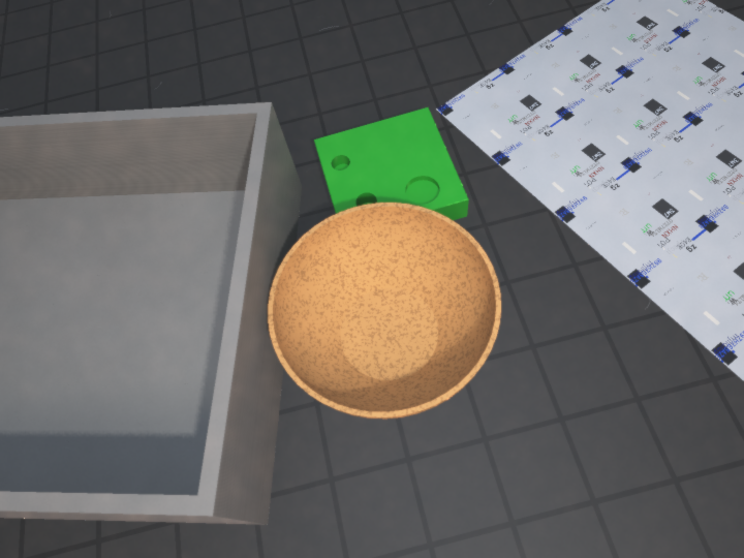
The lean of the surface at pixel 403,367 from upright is 90°.
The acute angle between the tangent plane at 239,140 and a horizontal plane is 90°.
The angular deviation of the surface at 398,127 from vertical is 90°.
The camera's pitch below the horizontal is 63°.
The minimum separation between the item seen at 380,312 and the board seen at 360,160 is 0.6 inches.
